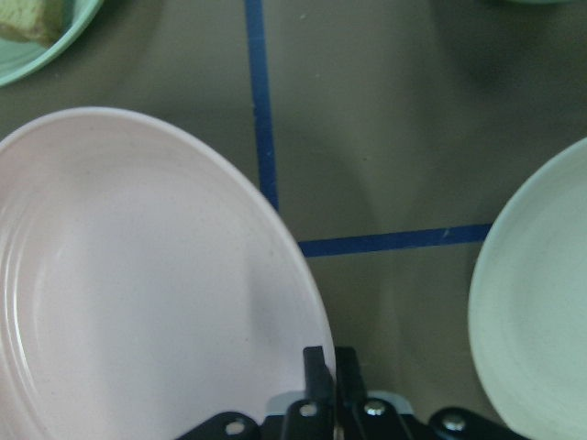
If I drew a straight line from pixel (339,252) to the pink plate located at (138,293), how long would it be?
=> 4.5 in
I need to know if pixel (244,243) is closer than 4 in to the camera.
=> No
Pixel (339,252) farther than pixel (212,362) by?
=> 1.6 in
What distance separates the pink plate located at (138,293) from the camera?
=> 8.6 in
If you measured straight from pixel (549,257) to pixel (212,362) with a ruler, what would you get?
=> 7.6 in
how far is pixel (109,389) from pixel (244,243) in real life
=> 4.6 in
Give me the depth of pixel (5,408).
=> 8.8 in
